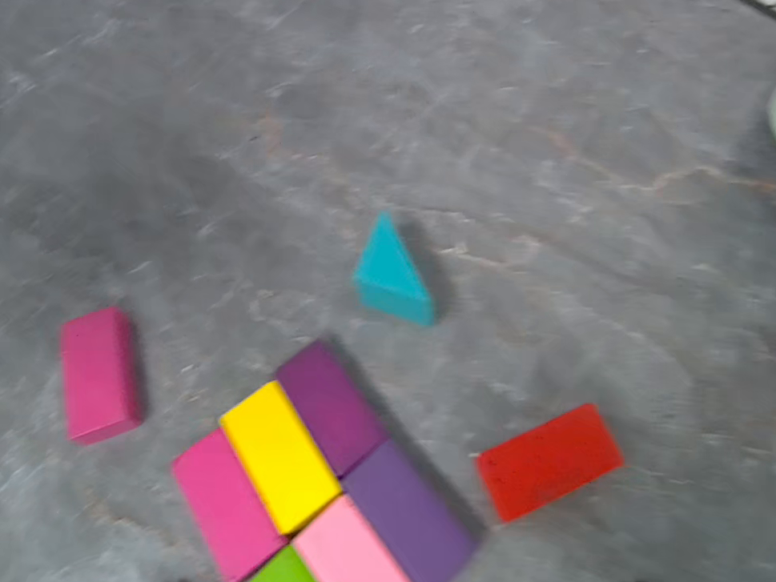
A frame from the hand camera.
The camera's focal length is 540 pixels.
**Question:** How wide does the hand have to open to take the purple brick at (400, 503)? No need to be exact.
**Answer:** 0.03 m

**Question:** Checking: how far is the purple brick at (400, 503) from my camera right now? No need to be exact.
**Answer:** 0.24 m

